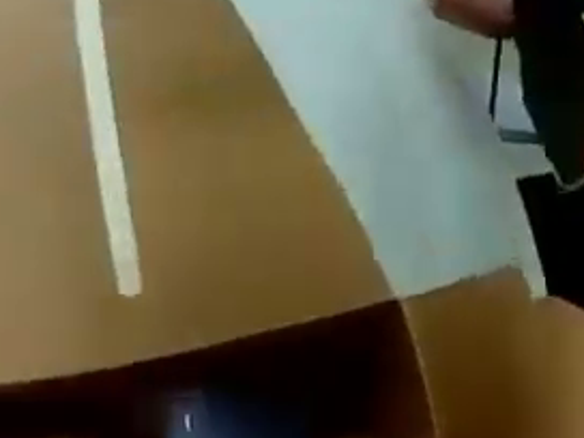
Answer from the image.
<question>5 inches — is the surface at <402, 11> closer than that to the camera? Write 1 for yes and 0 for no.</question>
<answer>0</answer>
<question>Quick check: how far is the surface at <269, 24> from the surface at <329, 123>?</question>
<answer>The distance is about 2.6 inches.</answer>
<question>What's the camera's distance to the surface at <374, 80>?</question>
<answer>Close to 8.7 inches.</answer>
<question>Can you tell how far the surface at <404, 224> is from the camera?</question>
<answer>I'd estimate 7.5 inches.</answer>
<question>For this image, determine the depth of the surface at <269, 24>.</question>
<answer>8.7 inches or so.</answer>
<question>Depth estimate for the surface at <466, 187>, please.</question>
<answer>Around 8.2 inches.</answer>
